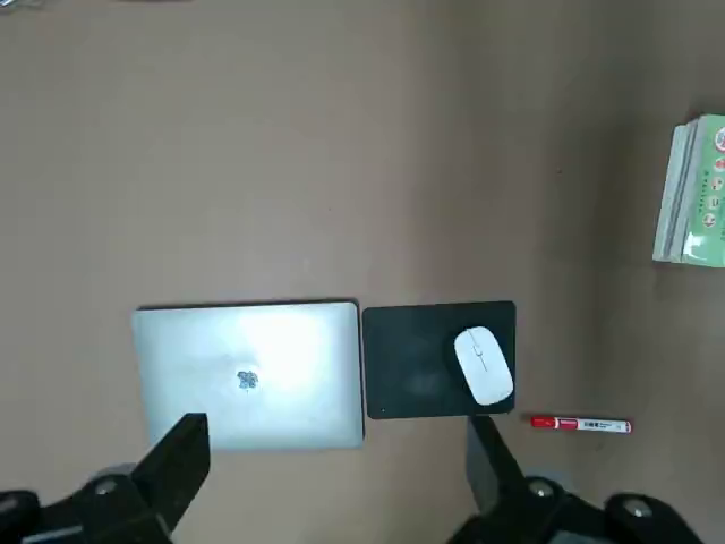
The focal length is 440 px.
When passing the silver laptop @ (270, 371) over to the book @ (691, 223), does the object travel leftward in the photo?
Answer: no
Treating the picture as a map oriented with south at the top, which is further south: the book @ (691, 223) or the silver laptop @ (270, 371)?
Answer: the book
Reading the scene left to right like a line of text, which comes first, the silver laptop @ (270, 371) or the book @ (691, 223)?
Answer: the silver laptop
